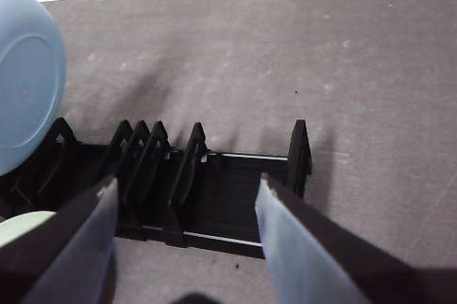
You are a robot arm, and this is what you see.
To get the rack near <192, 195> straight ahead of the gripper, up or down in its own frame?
down

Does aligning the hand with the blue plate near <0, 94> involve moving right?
No

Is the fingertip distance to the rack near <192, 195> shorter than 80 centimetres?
Yes

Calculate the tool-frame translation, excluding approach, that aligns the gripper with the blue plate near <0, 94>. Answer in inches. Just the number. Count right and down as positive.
-7.0, 2.5

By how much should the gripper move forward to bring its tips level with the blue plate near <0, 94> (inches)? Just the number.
10.3

